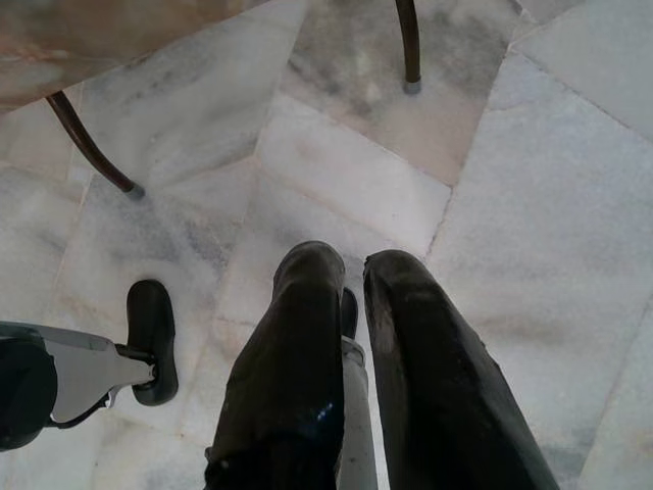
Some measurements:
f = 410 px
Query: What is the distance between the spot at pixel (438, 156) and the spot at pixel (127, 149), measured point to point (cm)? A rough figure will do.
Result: My estimate is 50 cm.
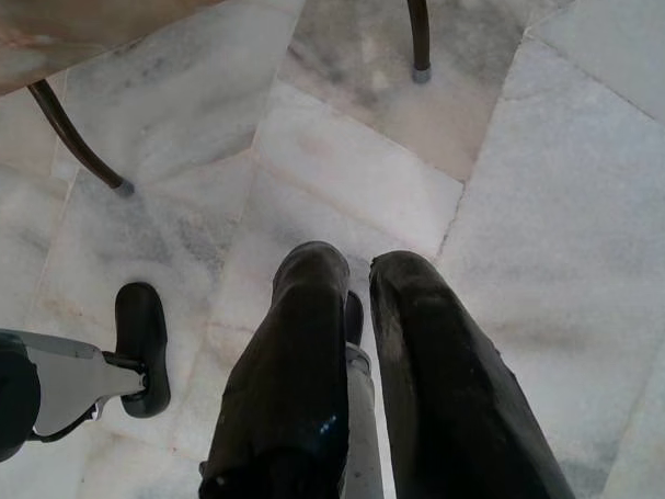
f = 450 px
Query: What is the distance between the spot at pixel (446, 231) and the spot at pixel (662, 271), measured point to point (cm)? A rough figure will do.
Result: My estimate is 30 cm.
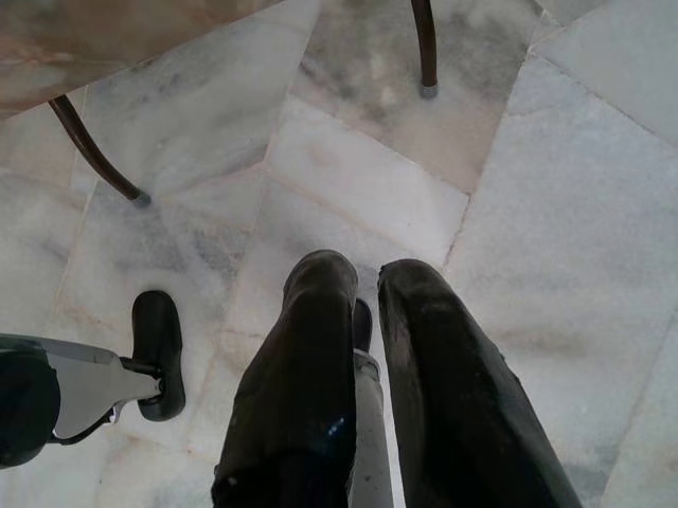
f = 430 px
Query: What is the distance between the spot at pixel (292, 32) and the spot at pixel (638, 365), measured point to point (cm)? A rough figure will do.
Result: My estimate is 71 cm.
